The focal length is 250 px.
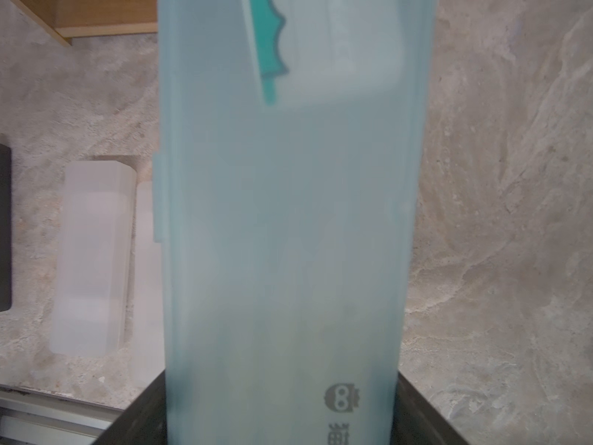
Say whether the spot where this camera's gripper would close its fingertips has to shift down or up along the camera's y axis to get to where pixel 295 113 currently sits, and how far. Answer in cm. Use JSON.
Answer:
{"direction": "up", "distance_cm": 8.1}

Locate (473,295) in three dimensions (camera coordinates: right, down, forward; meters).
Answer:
(0.168, 0.066, 0.248)

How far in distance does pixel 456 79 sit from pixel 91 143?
421 mm

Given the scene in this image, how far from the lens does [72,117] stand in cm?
30.2

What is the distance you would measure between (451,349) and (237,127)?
0.906ft

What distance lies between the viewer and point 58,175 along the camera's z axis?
29.7cm

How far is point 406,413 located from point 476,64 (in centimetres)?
32.0

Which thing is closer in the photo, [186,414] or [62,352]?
[186,414]

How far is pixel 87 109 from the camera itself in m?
0.302

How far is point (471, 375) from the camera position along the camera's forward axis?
0.784 ft

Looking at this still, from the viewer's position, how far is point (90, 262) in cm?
27.6

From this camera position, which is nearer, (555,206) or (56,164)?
(555,206)

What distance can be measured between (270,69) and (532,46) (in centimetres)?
33.8

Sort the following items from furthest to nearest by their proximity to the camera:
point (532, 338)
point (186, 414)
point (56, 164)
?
point (56, 164) > point (532, 338) > point (186, 414)

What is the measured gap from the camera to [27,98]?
31.1cm

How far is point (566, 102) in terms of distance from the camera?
0.860 ft

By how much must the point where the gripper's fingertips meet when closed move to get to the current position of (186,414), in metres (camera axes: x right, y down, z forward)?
(-0.027, 0.000, -0.022)

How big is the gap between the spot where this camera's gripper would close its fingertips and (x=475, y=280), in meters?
0.235

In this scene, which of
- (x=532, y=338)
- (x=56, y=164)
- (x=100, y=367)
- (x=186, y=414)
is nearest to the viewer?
(x=186, y=414)

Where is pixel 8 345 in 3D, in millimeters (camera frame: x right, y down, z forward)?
(-354, 140, 275)

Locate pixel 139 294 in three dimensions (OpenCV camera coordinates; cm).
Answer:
(-18.0, 7.6, 26.9)

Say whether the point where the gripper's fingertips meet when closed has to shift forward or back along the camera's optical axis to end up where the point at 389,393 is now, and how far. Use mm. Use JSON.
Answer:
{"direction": "back", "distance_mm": 18}

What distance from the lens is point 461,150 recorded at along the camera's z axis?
0.865 feet

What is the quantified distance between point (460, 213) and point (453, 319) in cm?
9.6

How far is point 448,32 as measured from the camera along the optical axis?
278 mm

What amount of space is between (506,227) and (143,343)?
39.1 centimetres

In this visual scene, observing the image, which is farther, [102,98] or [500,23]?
[102,98]
